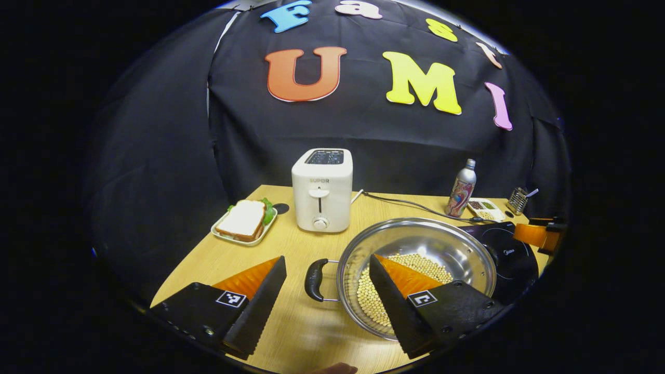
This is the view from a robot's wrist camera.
Order the surface at 455,158 and the surface at 221,241 by distance to the camera: which is closest? -> The surface at 221,241
checking depth order, the surface at 369,279 or the surface at 461,211 nearer the camera? -> The surface at 369,279
How far back from the lens is the surface at 441,238? -> ~25.5 centimeters
